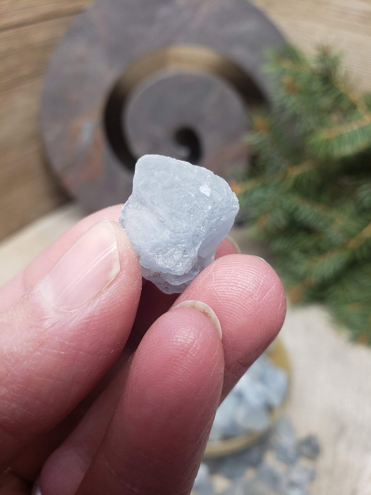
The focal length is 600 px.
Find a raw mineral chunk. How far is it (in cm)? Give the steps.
Pixel: (176, 219)
Edges: (172, 292), (180, 161)
Size in the image = √((180 - 172)² + (292 - 161)²) = 131 px
Actual size ≈ 2.3 cm
Distance from the camera = focal length × actual size / size in the image = 600 × 2.3 / 131 = 10.5 cm
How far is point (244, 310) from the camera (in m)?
0.101
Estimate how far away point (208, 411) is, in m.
0.093
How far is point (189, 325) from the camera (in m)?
0.093
